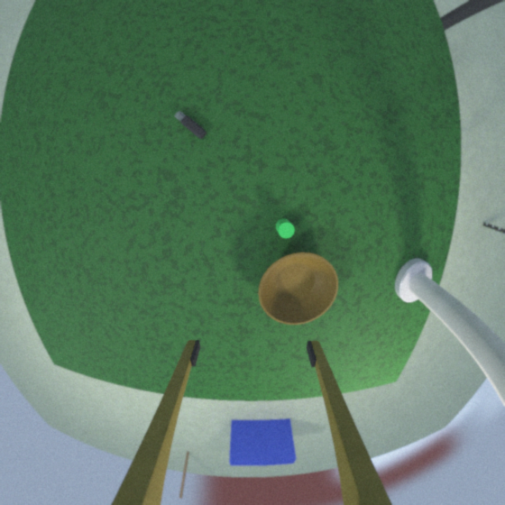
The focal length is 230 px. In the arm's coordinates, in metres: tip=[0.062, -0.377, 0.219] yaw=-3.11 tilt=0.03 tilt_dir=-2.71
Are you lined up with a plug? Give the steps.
Plug: at (190, 124)
Where the gripper would land: (250, 241)
Offset right in the image ≈ -0.085 m
Offset up in the image ≈ 0.178 m
Image right, in the arm's axes = (cos(yaw), sin(yaw)) = (cos(-3.11), sin(-3.11)) = (-1.000, -0.032)
Image up, in the arm's axes = (-sin(yaw), cos(yaw)) = (0.032, -1.000)
Move = offset right · image right + offset up · image up = -0.085 · (-1.000, -0.032) + 0.178 · (0.032, -1.000) = (0.091, -0.175) m
New position = tip + move = (0.062, -0.377) + (0.091, -0.175) = (0.153, -0.552) m
Length of the move = √(0.091² + (-0.175)²) = 0.197 m
Lined up (within 0.02 m)? 0.197 ≥ 0.02, so no
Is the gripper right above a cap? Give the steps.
Cap: at (285, 228)
Where the gripper would land: (250, 241)
Offset right in the image ≈ 0.049 m
Offset up in the image ≈ 0.026 m
Image right, in the arm's axes = (cos(yaw), sin(yaw)) = (cos(-3.11), sin(-3.11)) = (-1.000, -0.032)
Image up, in the arm's axes = (-sin(yaw), cos(yaw)) = (0.032, -1.000)
Move = offset right · image right + offset up · image up = 0.049 · (-1.000, -0.032) + 0.026 · (0.032, -1.000) = (-0.048, -0.028) m
New position = tip + move = (0.062, -0.377) + (-0.048, -0.028) = (0.014, -0.405) m
Length of the move = √((-0.048)² + (-0.028)²) = 0.056 m
Lined up (within 0.02 m)? 0.056 ≥ 0.02, so no
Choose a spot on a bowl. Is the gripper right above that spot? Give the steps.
Bowl: at (298, 289)
Where the gripper would land: (250, 241)
Offset right in the image ≈ 0.081 m
Offset up in the image ≈ -0.084 m
Image right, in the arm's axes = (cos(yaw), sin(yaw)) = (cos(-3.11), sin(-3.11)) = (-1.000, -0.032)
Image up, in the arm's axes = (-sin(yaw), cos(yaw)) = (0.032, -1.000)
Move = offset right · image right + offset up · image up = 0.081 · (-1.000, -0.032) + (-0.084) · (0.032, -1.000) = (-0.084, 0.081) m
New position = tip + move = (0.062, -0.377) + (-0.084, 0.081) = (-0.022, -0.296) m
Length of the move = √((-0.084)² + 0.081²) = 0.117 m
Lined up (within 0.02 m)? 0.117 ≥ 0.02, so no
